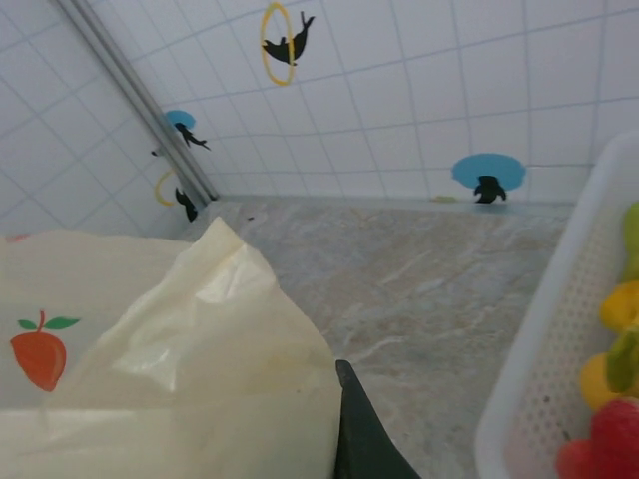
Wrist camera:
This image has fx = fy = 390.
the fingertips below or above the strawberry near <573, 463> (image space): Above
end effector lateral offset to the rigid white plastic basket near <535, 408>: 13.1 cm to the right
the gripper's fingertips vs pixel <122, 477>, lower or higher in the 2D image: Higher
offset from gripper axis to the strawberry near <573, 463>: 15.3 cm to the right, 15.8 cm down
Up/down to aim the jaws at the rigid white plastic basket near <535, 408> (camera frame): Down
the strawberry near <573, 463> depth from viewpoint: 24.1 cm
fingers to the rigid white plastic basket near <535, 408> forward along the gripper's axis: 10.4 cm
